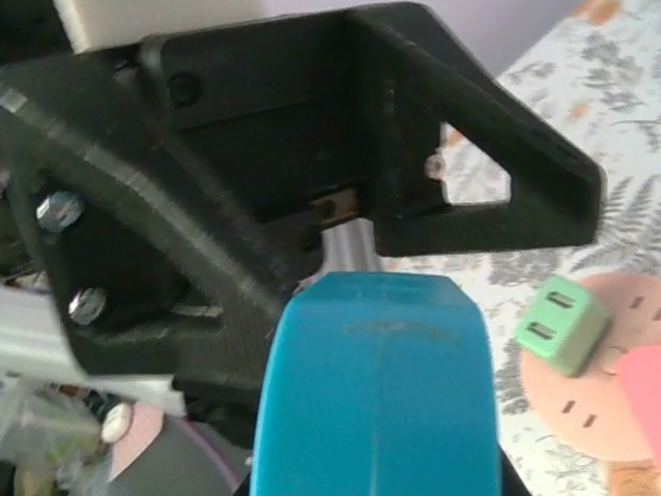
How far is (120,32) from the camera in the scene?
137 mm

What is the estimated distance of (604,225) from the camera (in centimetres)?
40.7

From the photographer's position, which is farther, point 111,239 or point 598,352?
point 598,352

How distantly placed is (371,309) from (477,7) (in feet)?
1.911

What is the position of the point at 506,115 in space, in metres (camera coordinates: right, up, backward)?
(0.033, 0.025, -0.113)

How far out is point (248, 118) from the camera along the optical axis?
14.7cm

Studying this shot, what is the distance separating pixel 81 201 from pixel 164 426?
2.305 feet

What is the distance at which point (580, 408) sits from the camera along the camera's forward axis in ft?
1.031

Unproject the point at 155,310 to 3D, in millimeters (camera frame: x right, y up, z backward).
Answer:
(-37, -13, -128)

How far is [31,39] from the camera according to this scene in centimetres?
18.5

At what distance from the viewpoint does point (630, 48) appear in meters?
0.467

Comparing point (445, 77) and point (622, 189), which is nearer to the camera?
point (445, 77)

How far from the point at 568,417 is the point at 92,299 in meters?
0.272

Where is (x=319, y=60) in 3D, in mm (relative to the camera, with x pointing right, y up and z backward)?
(-3, 47, -151)

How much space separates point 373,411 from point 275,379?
11 millimetres

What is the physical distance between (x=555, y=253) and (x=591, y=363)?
0.126 m

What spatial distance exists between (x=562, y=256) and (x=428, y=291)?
0.377 m

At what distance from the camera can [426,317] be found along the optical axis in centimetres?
7.0

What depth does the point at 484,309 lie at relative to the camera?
17.80 inches

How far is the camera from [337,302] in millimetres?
72

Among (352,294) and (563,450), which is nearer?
(352,294)

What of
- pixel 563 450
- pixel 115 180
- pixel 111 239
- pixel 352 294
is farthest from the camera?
pixel 563 450

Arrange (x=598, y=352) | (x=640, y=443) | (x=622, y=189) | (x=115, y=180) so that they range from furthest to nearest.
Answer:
(x=622, y=189), (x=598, y=352), (x=640, y=443), (x=115, y=180)
